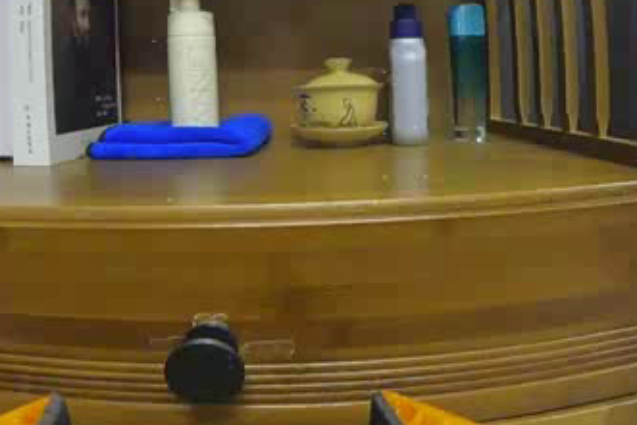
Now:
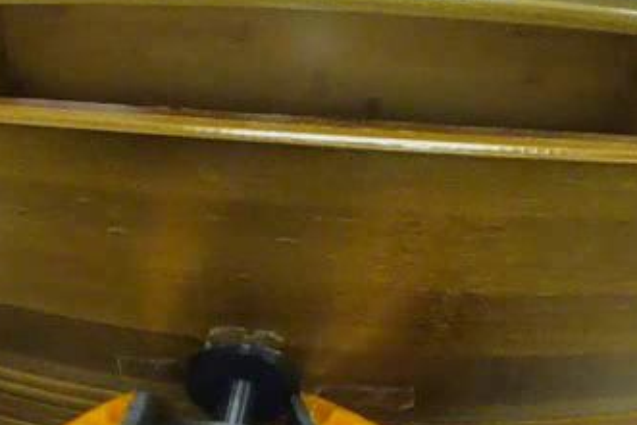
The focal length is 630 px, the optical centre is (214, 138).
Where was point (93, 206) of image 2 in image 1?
out of view
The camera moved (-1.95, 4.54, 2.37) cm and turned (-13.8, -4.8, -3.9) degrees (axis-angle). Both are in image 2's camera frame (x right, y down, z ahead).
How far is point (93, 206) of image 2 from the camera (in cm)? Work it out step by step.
Same point in image 1: out of view, so can't triangulate
Depth by eye ≈ 13.5 cm
